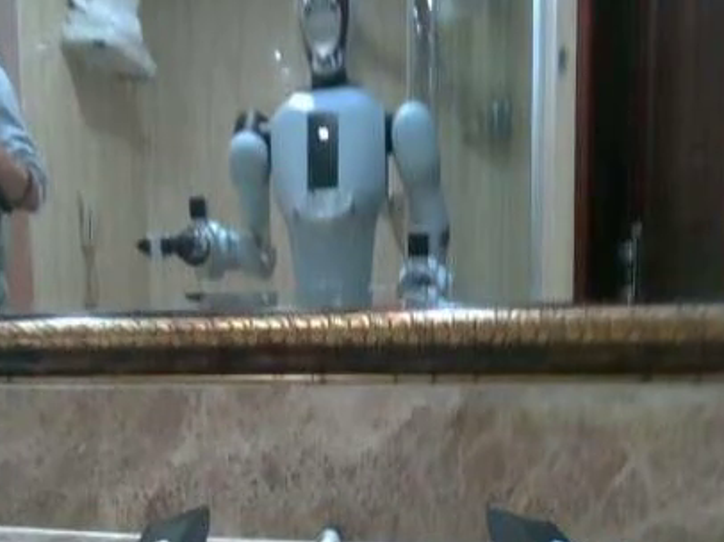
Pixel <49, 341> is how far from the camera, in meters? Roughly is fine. Maybe 0.58 m.
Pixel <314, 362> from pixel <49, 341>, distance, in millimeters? Around 281 mm.
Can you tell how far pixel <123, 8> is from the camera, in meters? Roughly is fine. Roughly 2.45 m from the viewpoint.
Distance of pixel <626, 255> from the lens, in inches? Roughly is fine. About 61 in from the camera.
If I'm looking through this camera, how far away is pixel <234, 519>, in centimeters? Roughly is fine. About 58 cm from the camera.
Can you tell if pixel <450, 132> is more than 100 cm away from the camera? Yes.
